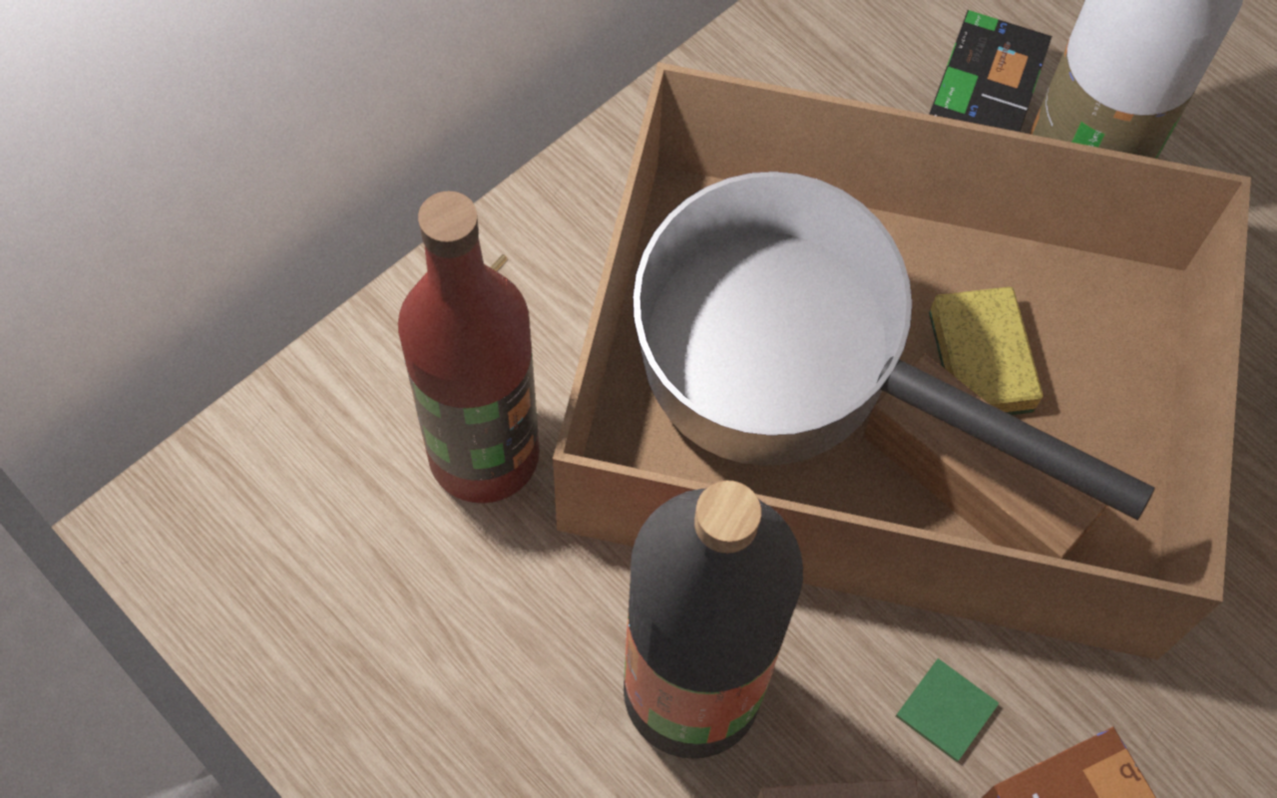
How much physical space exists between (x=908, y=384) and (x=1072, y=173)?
0.754 feet

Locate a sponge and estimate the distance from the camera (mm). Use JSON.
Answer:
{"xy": [987, 347], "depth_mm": 1116}

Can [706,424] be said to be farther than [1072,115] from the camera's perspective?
No

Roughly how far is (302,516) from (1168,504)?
57.8 centimetres

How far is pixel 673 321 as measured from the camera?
109.3 centimetres

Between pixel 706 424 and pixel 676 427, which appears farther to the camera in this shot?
pixel 676 427

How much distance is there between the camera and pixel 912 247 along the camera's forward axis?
46.41 inches

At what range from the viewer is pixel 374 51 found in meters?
1.059

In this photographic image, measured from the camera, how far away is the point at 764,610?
80.1 cm

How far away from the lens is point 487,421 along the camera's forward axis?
0.974 m

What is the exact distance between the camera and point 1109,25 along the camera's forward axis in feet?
3.282

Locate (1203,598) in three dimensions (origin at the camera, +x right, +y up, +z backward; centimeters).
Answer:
(32.9, -11.6, -94.6)

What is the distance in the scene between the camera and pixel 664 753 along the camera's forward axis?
1019 mm

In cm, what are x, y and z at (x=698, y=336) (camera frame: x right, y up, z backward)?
(4.0, 4.2, -109.0)

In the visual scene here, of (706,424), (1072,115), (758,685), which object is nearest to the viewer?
(758,685)

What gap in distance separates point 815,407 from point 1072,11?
435mm

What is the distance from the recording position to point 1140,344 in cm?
114.9

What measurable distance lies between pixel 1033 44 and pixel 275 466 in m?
0.614

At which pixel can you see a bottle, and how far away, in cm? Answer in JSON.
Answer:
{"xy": [469, 360], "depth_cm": 91.1}
